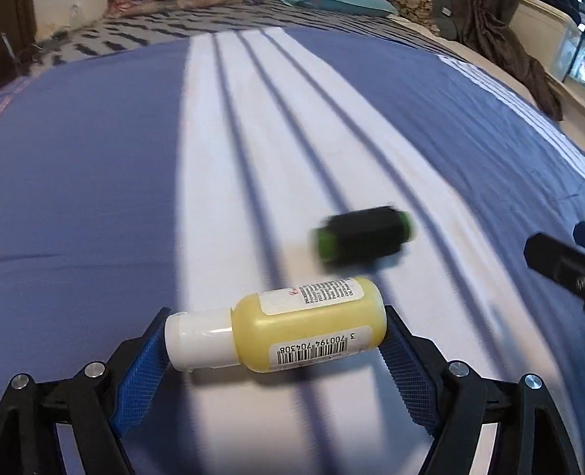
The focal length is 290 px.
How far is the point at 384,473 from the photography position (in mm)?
89

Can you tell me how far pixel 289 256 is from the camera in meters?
0.157

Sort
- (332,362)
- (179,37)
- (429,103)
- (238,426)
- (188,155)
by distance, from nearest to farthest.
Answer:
(238,426) → (332,362) → (188,155) → (429,103) → (179,37)

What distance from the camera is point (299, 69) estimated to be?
34.8 cm

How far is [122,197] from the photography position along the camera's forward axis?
0.566 ft

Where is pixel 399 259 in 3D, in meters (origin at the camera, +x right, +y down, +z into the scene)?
(0.062, 0.013, 0.161)

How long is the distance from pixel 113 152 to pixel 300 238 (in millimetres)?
174

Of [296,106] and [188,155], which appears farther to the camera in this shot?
[296,106]

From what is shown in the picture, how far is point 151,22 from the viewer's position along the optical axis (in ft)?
2.283

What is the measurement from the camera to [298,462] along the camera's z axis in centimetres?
9.2

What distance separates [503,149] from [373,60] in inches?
10.85

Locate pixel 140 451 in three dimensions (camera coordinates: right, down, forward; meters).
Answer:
(-0.062, 0.090, 0.084)

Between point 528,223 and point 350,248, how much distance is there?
19.1 cm

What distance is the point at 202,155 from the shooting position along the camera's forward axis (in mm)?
209

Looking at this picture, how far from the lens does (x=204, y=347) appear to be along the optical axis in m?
0.090

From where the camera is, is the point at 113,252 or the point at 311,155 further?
the point at 311,155

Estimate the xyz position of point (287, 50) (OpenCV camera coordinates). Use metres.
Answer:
(-0.006, -0.308, 0.409)

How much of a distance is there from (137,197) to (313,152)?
5.32 inches

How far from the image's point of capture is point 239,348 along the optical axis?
0.301 ft

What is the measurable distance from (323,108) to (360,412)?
0.263 m

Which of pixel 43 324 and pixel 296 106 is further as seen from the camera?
pixel 296 106

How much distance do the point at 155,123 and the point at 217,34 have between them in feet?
1.352

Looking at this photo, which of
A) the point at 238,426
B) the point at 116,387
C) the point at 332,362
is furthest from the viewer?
the point at 332,362
